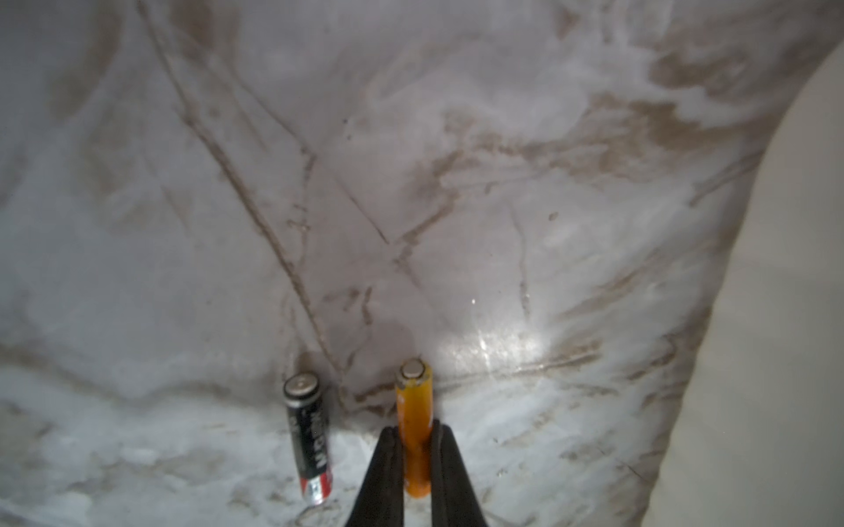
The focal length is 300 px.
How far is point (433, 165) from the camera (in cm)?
7.2
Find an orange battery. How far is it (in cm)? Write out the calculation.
Location: (414, 376)
Endpoints: (413, 359), (417, 497)
Size in the image = √((417 − 413)² + (497 − 359)²) = 138 px
Real size ≈ 3.9 cm
Depth = focal length × real size / size in the image = 300 × 3.9 / 138 = 8.5 cm
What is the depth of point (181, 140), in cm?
6.7
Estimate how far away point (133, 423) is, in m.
0.093
